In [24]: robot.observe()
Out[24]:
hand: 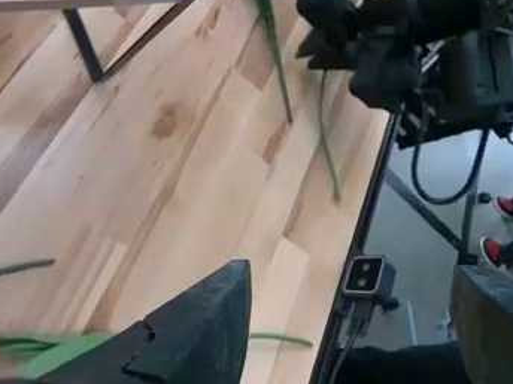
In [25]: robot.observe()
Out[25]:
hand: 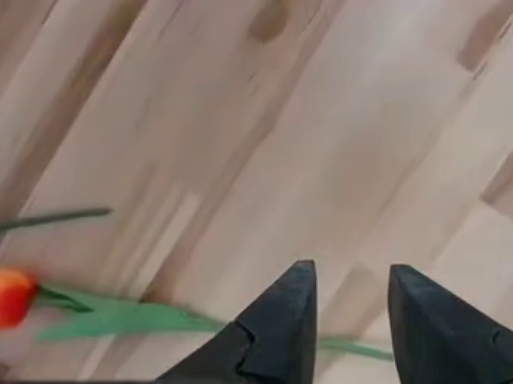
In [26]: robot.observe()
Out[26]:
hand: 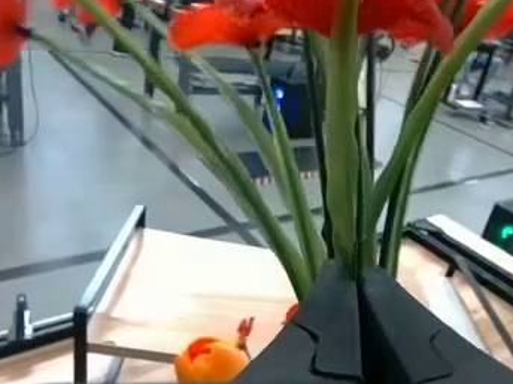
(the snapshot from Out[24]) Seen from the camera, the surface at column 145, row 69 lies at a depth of 43.0 cm.
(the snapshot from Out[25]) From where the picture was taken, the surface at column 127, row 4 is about 28.7 cm away.
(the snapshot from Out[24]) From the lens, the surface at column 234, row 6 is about 50.4 cm away.
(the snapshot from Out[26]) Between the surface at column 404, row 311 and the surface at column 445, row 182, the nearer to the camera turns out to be the surface at column 404, row 311.
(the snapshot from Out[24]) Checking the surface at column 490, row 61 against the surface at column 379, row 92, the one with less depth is the surface at column 490, row 61.
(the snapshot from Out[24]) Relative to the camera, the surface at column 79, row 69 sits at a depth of 39.5 cm.
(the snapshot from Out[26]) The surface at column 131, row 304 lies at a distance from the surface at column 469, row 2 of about 42.9 cm.
